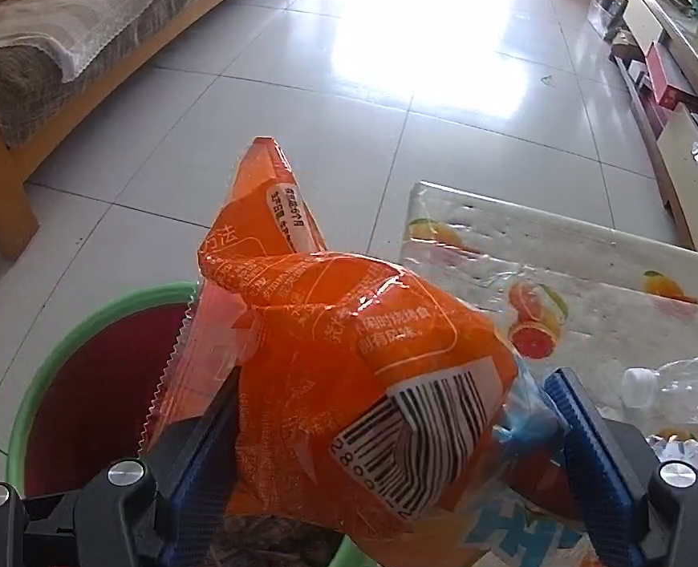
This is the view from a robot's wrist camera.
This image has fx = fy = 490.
Please compare pixel (665, 270) and the crumpled orange plastic snack bag at pixel (339, 346) and say which is nearer to the camera. Answer in a sentence.
Answer: Between pixel (665, 270) and the crumpled orange plastic snack bag at pixel (339, 346), the one more in the foreground is the crumpled orange plastic snack bag at pixel (339, 346).
Please compare pixel (221, 274) and pixel (462, 424) and say which is nearer to the camera. Answer in a sentence.
Answer: Between pixel (221, 274) and pixel (462, 424), the one more in the foreground is pixel (462, 424).
Please compare pixel (329, 479) and pixel (674, 251) and say which is nearer to the camera. Answer in a sentence.
Answer: Between pixel (329, 479) and pixel (674, 251), the one more in the foreground is pixel (329, 479).
Please compare pixel (243, 119) and pixel (277, 498) and say which is nearer to the camera. Answer in a sentence.
Answer: Between pixel (243, 119) and pixel (277, 498), the one more in the foreground is pixel (277, 498).
need distance pixel (665, 270) to pixel (277, 498)
Measure in mm. No need to be exact. Tell me briefly.
Answer: As the crow flies, pixel (665, 270) to pixel (277, 498) is 487 mm.
How long would a straight line from the crumpled orange plastic snack bag at pixel (339, 346) to pixel (243, 119) be, in mm? No need to be exact. Answer in a sentence.
Answer: The vector from the crumpled orange plastic snack bag at pixel (339, 346) to pixel (243, 119) has a length of 1280 mm.
